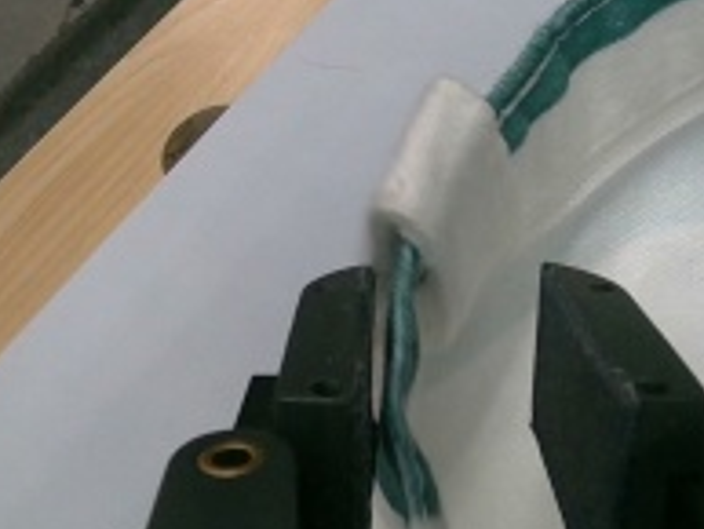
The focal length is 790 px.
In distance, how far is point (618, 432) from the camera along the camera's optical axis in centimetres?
7.3

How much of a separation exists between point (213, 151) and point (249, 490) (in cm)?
28.3

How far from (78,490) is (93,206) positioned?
0.140 meters

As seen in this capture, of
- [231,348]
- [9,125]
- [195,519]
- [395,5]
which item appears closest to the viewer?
[195,519]

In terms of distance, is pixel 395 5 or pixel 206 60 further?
pixel 206 60

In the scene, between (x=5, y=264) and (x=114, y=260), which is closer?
(x=114, y=260)

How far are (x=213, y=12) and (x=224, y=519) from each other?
15.06 inches

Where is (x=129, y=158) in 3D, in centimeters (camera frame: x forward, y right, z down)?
(37.3, -10.4, -4.9)

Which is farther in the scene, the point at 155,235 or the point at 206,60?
the point at 206,60

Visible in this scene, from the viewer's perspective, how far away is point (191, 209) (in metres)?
0.324

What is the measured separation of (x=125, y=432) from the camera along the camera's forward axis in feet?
0.923

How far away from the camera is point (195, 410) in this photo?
27.9cm

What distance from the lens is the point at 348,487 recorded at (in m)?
0.075

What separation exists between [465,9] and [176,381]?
0.198 meters

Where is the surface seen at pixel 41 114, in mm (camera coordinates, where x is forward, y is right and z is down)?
(1274, -492, -237)

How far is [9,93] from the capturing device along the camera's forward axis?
130.9 centimetres

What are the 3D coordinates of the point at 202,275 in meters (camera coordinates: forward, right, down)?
(0.307, -0.057, 0.004)

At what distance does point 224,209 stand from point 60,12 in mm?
1215

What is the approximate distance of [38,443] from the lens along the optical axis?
287mm

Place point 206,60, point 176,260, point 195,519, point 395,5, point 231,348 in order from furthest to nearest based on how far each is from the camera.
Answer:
point 206,60, point 395,5, point 176,260, point 231,348, point 195,519

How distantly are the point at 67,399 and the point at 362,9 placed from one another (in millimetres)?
208

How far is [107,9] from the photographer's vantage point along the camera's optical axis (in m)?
1.356

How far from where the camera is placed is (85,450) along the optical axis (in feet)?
0.923
